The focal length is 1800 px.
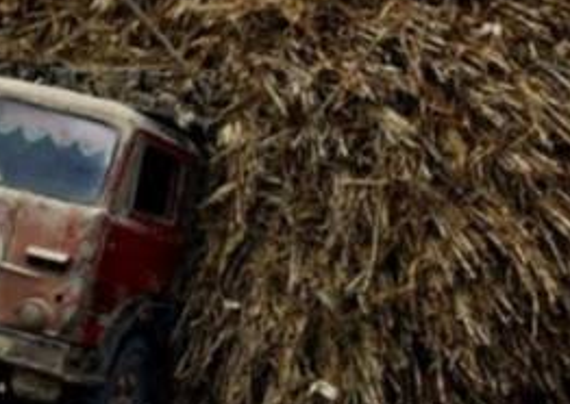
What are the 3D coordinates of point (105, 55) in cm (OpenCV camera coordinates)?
(-116, -95, 1160)

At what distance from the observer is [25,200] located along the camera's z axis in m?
10.5

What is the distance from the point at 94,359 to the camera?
10.4 meters

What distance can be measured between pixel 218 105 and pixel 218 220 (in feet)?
2.38

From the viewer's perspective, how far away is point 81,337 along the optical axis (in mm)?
10338

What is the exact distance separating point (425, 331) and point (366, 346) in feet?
1.12

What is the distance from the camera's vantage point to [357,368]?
1028 cm

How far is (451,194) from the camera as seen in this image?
33.8 feet

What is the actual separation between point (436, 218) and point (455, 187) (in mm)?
228

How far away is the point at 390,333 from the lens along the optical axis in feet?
33.9

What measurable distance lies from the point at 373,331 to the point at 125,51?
2595 mm

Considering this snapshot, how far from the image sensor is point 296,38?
35.1 ft

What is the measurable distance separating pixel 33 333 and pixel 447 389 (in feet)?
7.84

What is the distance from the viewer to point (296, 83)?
1050cm

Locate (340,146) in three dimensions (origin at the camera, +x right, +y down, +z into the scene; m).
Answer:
(0.32, -0.32, 10.37)

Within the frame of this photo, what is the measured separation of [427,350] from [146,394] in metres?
1.81

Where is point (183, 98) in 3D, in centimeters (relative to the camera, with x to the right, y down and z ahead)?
(-63, -65, 1125)

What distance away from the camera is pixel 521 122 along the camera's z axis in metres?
10.3
